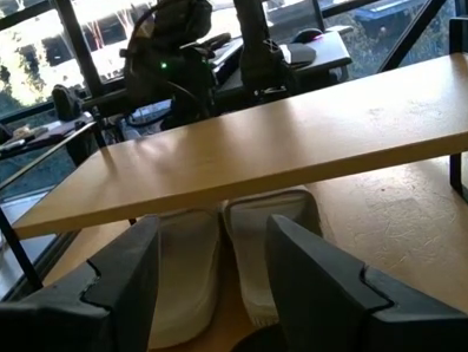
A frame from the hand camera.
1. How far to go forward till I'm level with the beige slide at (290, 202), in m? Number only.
0.270
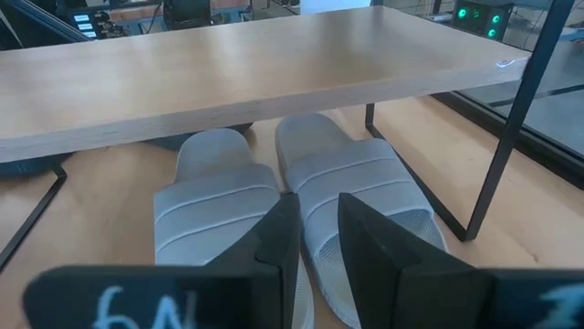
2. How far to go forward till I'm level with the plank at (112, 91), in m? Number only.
0.068
